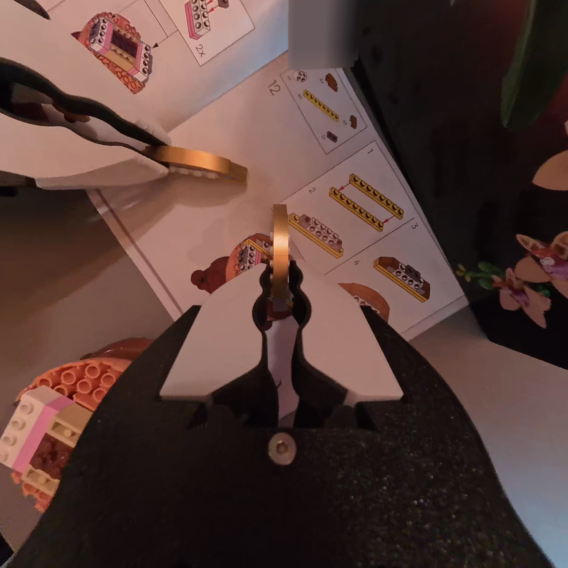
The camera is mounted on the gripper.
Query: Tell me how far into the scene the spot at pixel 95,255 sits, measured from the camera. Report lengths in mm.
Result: about 157 mm
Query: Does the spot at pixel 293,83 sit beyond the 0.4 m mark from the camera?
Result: no
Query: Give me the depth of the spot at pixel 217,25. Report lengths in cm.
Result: about 13.7 cm
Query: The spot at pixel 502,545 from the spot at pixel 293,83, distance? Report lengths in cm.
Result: about 20.2 cm
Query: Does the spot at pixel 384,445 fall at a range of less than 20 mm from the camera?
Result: no
